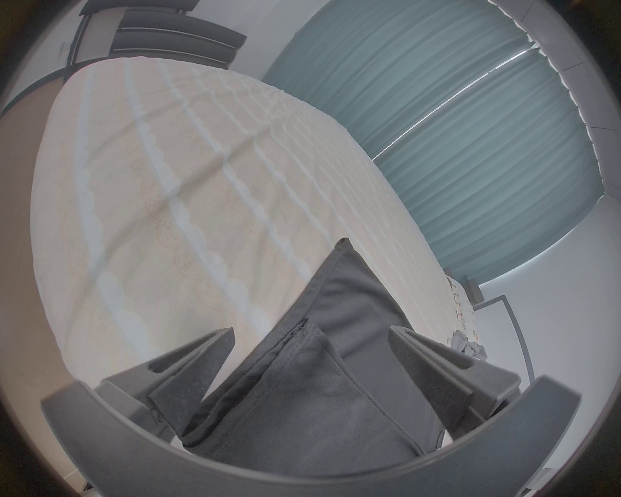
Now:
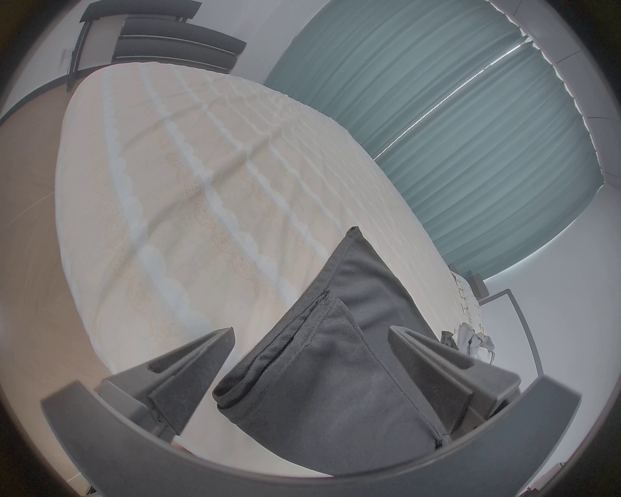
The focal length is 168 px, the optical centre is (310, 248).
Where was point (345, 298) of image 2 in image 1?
[327, 323]
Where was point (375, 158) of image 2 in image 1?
[373, 158]
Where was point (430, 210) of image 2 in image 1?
[428, 212]
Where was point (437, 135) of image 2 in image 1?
[438, 137]
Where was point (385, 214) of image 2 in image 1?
[381, 219]
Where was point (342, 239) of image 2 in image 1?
[330, 253]
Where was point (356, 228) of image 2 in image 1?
[346, 240]
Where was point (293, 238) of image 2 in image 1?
[271, 256]
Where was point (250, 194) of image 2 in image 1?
[224, 205]
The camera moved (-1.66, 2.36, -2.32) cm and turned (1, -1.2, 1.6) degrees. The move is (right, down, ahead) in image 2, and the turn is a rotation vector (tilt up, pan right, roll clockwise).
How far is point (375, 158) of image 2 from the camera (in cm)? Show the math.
In image 1: (373, 158)
Lens distortion: too large to triangulate
Depth ~ 135.9 cm
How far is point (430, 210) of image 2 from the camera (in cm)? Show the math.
In image 1: (428, 212)
Lens distortion: too large to triangulate
Depth ~ 132.4 cm
